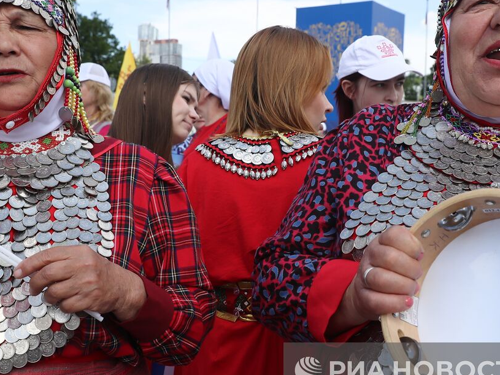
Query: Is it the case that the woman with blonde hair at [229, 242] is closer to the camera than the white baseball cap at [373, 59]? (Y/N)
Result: Y
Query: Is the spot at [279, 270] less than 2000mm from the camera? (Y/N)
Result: Y
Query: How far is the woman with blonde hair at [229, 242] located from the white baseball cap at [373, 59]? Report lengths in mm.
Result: Approximately 811mm.
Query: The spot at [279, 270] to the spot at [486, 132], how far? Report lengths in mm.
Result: It's about 362mm.
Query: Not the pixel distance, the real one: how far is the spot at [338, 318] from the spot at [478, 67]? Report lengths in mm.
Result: Around 404mm.
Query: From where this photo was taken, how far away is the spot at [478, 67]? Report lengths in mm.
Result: Around 1111mm.
